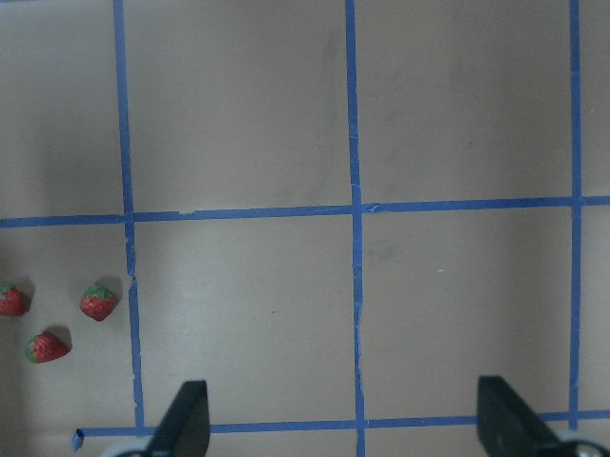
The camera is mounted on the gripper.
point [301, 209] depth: 0.471 m
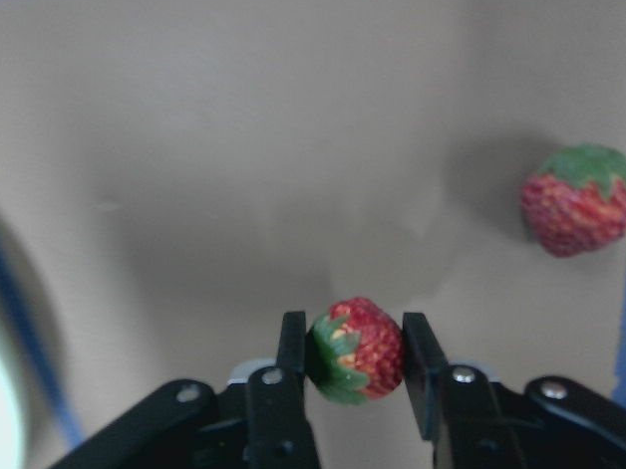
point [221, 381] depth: 0.191 m
